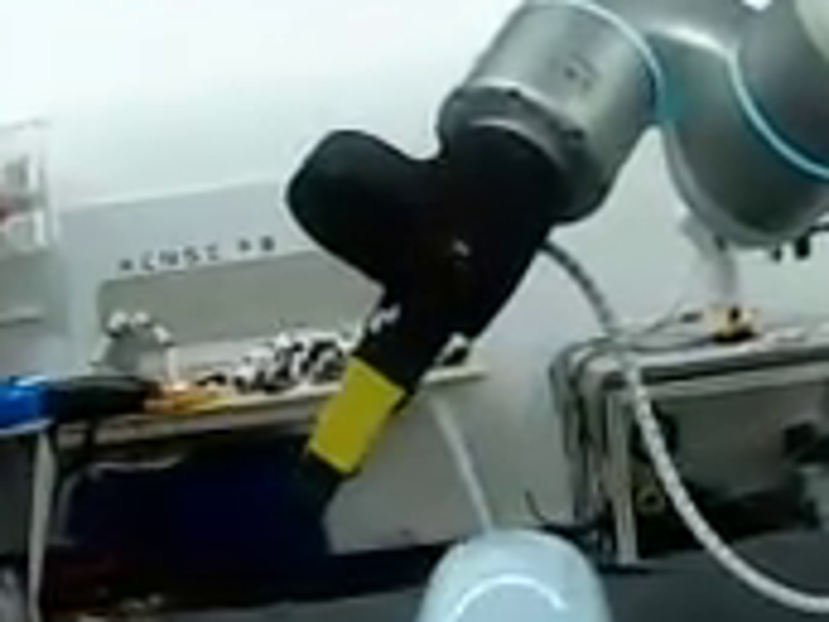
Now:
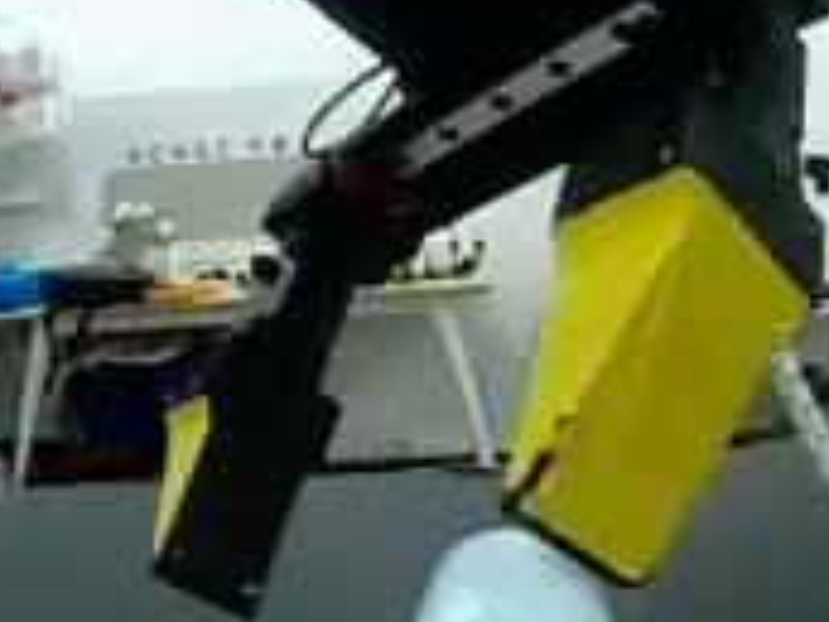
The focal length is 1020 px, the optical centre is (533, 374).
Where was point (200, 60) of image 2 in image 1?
[183, 167]
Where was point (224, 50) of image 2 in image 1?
[206, 157]
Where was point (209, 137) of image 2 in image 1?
[199, 242]
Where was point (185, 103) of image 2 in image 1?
[172, 210]
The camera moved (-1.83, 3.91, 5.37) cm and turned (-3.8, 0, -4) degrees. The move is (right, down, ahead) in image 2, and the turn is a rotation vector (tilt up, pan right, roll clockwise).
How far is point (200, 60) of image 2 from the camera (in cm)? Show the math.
Match in image 1: (183, 167)
Lens distortion: too large to triangulate
Depth by eye ≈ 294.1 cm
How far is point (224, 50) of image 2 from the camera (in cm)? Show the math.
Match in image 1: (206, 157)
Lens distortion: too large to triangulate
Depth by eye ≈ 294.2 cm
